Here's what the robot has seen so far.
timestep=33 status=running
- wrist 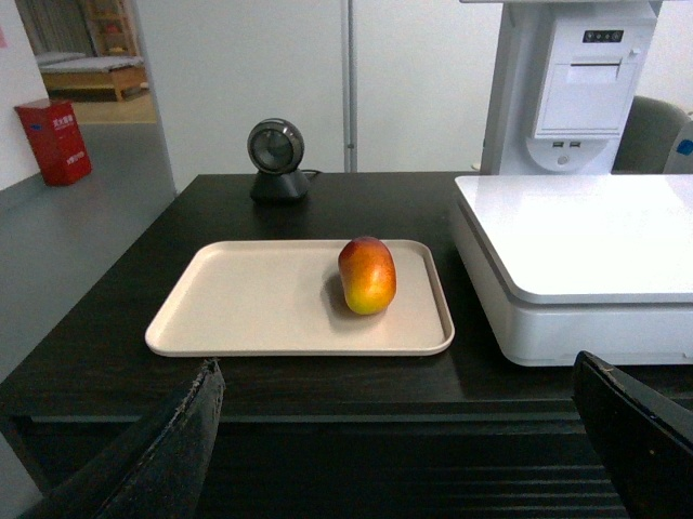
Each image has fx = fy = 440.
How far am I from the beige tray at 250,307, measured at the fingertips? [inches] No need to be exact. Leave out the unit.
16

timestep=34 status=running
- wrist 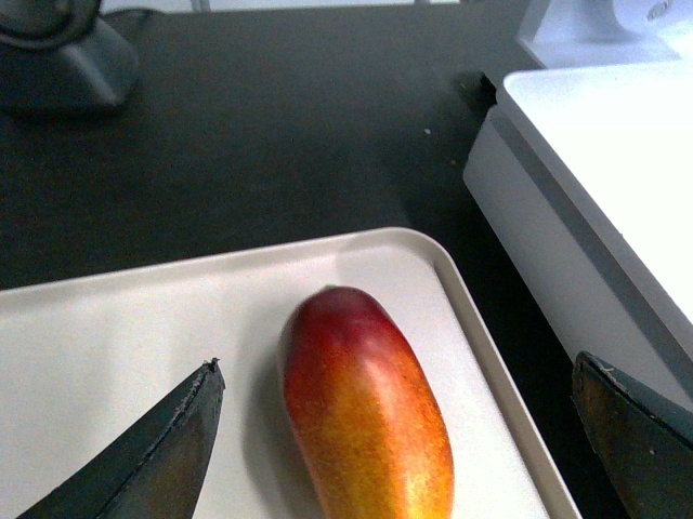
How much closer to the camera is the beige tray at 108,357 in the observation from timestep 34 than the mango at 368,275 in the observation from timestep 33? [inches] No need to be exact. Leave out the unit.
9

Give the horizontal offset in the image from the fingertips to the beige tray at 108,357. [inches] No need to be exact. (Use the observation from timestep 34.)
left 5

